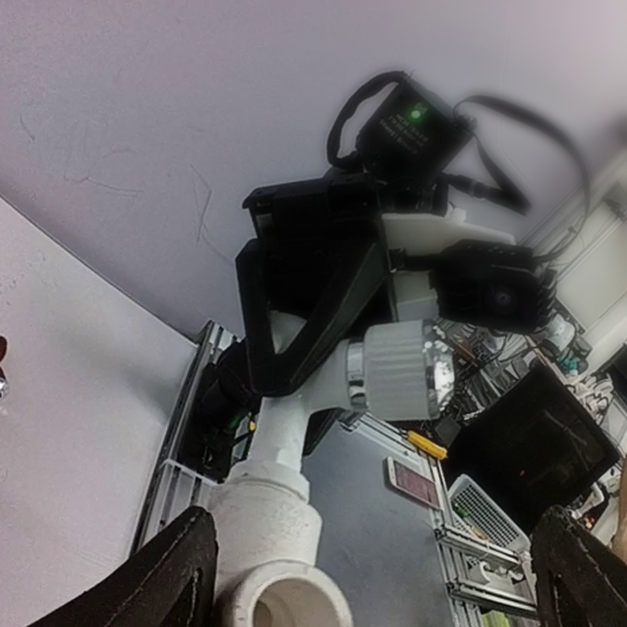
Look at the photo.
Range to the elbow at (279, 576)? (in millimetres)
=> 97
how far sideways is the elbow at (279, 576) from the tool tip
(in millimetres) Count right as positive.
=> -25
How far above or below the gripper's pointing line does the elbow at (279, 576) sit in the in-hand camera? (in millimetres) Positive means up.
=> -17
